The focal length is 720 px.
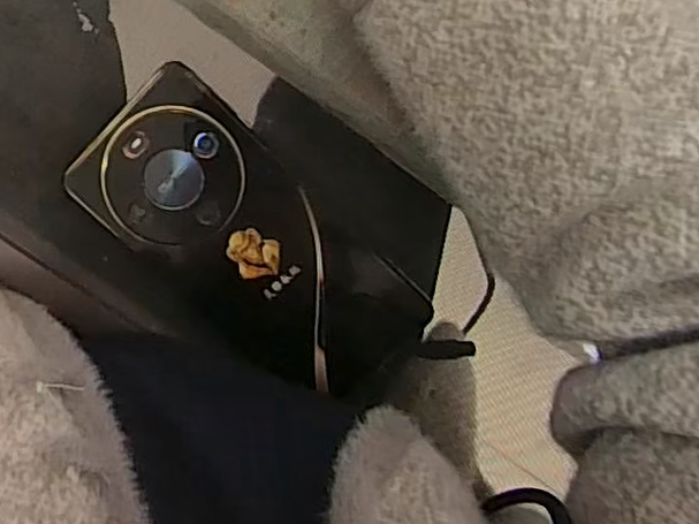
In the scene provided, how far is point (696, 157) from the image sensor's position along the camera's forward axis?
0.859ft

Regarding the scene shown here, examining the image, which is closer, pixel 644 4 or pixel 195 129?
pixel 644 4

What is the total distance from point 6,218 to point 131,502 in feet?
0.481

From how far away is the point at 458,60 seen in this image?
26.7 centimetres

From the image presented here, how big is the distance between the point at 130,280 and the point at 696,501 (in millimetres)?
223

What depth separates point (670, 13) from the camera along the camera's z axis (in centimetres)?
26.7

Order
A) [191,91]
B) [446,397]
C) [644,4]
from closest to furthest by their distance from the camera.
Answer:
[644,4], [191,91], [446,397]

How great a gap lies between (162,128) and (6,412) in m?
0.130

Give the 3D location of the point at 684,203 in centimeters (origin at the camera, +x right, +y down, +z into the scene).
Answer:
(10.8, -2.1, 27.2)

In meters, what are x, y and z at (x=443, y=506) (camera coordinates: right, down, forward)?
(0.030, 0.086, 0.275)

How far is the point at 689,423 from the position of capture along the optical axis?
0.874 feet

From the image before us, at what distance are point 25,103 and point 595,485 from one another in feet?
0.884

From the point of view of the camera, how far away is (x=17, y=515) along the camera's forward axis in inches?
8.19

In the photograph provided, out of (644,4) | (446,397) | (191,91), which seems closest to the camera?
(644,4)

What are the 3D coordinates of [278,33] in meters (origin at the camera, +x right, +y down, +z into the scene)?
(-0.032, -0.098, 0.301)

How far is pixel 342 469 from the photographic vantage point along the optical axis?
250 mm

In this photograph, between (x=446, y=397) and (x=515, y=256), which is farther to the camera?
(x=446, y=397)

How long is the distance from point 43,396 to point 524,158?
7.55 inches

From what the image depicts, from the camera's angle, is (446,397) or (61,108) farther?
(446,397)

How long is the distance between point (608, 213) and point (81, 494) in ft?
0.682

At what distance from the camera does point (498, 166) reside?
28.3 centimetres

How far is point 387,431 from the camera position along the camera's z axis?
0.288 metres

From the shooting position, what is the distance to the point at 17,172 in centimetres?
29.6
